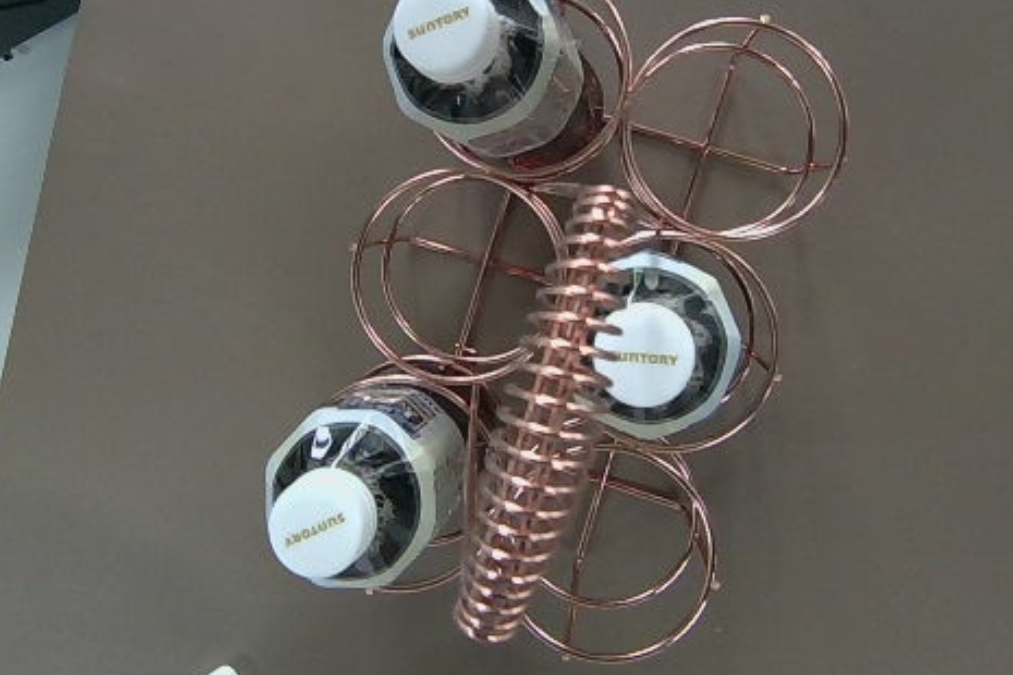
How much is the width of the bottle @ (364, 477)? 0.061 meters
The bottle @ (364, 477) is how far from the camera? 0.343 meters
